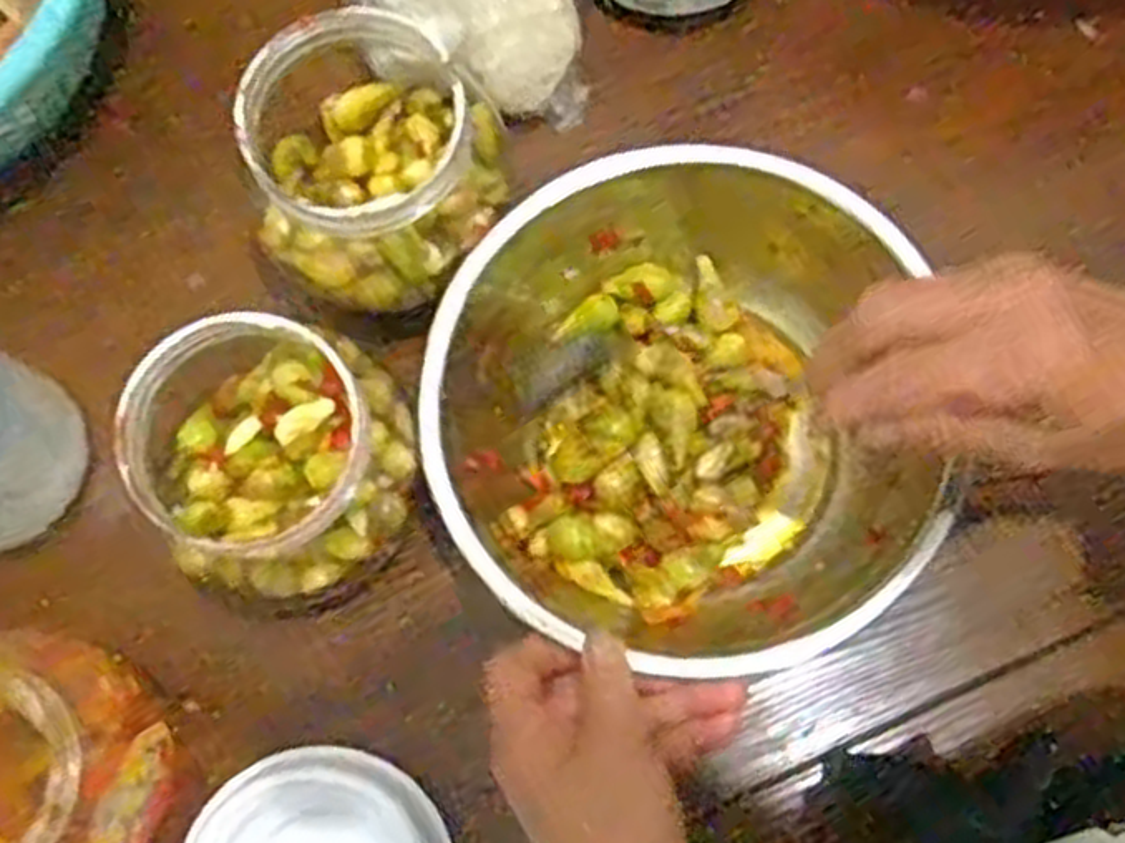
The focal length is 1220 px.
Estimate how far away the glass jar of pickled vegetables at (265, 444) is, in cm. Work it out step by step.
Opposite edges: (114, 462), (417, 462)
Physical span ≈ 12.0 cm
Apparent span = 417 - 114 = 303 px
Depth = focal length · physical span / apparent span = 1220 · 12.0 / 303 = 48.3 cm
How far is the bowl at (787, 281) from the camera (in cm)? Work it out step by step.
Opposite edges: (420, 464), (955, 467)
Physical span ≈ 22.8 cm
Apparent span = √((955 - 420)² + (467 - 464)²) = 535 px
Depth = focal length · physical span / apparent span = 1220 · 22.8 / 535 = 52.0 cm
